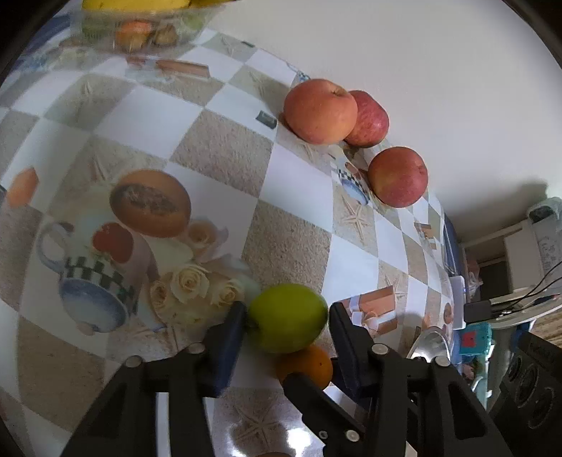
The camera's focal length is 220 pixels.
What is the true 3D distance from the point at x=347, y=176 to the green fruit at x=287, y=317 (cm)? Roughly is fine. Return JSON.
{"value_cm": 18}
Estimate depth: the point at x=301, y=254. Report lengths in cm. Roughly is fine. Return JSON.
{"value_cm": 16}
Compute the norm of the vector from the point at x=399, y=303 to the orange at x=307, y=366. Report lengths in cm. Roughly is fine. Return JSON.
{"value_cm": 15}
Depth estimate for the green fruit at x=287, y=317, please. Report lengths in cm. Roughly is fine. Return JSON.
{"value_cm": 10}
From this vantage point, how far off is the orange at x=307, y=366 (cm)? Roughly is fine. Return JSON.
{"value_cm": 11}
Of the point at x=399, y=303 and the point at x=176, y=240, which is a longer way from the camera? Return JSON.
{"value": "point at x=399, y=303"}
